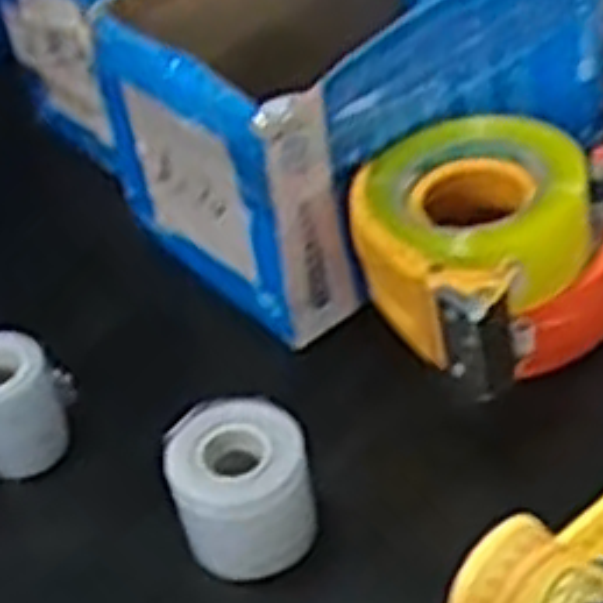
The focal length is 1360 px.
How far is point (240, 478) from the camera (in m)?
0.649
